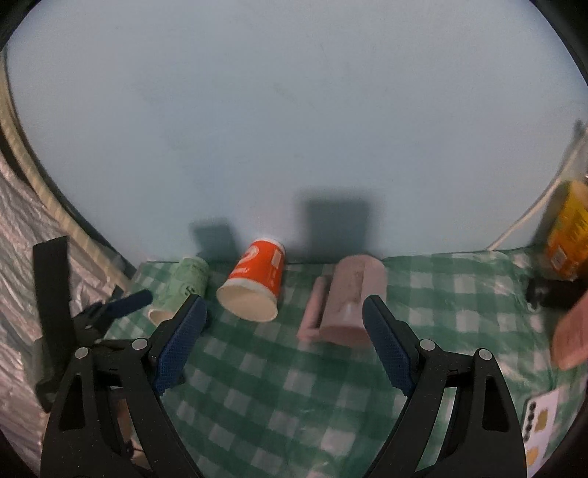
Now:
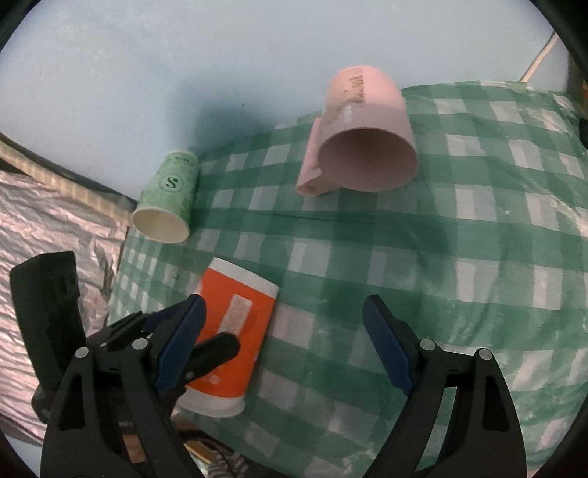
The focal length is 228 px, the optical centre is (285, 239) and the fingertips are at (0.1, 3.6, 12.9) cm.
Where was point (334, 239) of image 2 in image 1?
[318, 373]
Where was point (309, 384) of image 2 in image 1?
[291, 458]
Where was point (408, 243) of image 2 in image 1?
[367, 383]
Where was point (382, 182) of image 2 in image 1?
[359, 344]
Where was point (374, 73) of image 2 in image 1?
[372, 267]
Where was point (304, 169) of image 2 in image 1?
[305, 321]
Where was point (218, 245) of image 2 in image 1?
[224, 354]
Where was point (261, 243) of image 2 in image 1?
[263, 365]
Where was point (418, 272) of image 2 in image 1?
[370, 401]
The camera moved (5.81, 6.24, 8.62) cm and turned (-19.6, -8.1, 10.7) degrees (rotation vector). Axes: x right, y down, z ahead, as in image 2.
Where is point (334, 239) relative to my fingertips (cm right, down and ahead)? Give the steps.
Match in image 1: (318, 373)
Lens distortion: too large to triangulate
Depth ~ 18.2 cm
Right of the camera = (x - centre x) * depth / focal length = (334 - 285) * 18.2 / 228 = 3.9 cm
Down from the camera = (y - centre y) * depth / focal length = (239 - 239) * 18.2 / 228 = 0.0 cm
From the fingertips = (right, down, depth) - fingertips = (3.9, 0.0, 18.2) - (0.1, 3.6, 12.9) = (3.8, -3.6, 5.3) cm
Between the fingers? no
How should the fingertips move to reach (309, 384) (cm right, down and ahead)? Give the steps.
Match in image 1: (291, 458)
Lens distortion: too large to triangulate
Depth ~ 14.9 cm
Right of the camera ~ 1.8 cm
Down from the camera ~ 11.2 cm
From the fingertips = (right, down, depth) - fingertips = (1.8, 11.2, 14.9) - (0.1, 3.6, 12.9) = (1.7, 7.6, 2.0) cm
Between the fingers? no
